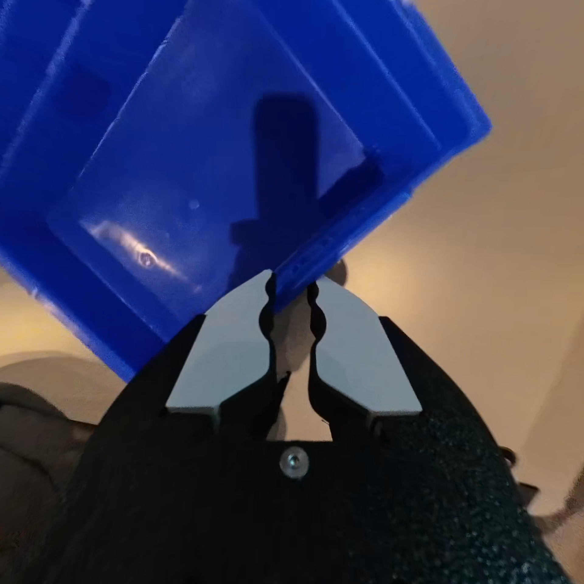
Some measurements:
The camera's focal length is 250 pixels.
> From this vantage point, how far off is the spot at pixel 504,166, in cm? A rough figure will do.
18cm
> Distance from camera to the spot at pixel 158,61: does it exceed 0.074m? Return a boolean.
True
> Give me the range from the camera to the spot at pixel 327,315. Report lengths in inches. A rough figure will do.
4in
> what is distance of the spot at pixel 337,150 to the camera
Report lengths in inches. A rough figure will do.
7in
